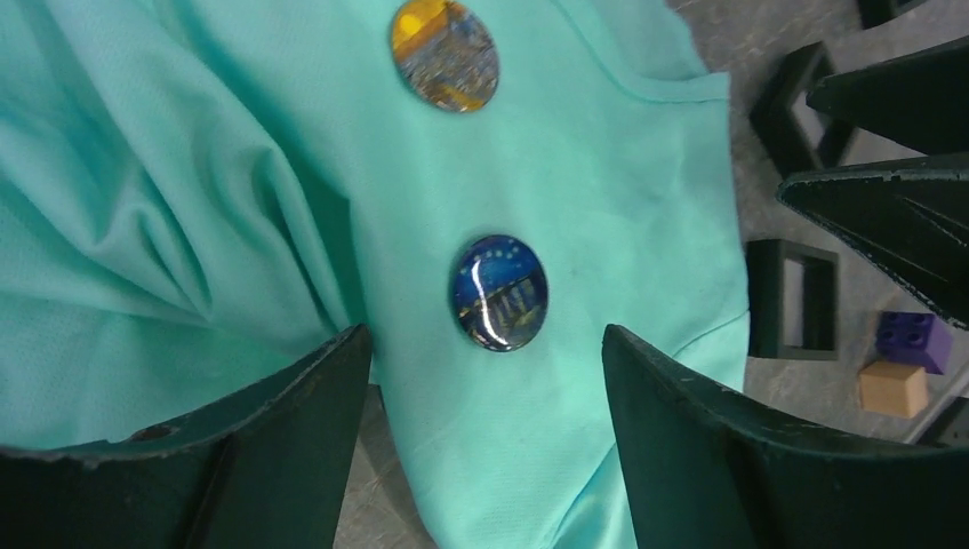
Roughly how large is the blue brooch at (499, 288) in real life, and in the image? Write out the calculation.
Real size: about 4.3 cm
Edges: (499, 235), (499, 351)
Size in the image = 351 - 235 = 116 px
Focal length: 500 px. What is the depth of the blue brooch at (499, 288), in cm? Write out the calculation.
Depth = focal length * real size / size in the image = 500 * 4.3 / 116 = 18.5 cm
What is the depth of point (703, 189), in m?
0.262
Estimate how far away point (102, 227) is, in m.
0.118
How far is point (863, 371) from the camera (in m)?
0.366
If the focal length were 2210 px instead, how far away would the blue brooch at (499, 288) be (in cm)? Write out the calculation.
Depth = focal length * real size / size in the image = 2210 * 4.3 / 116 = 81.9 cm
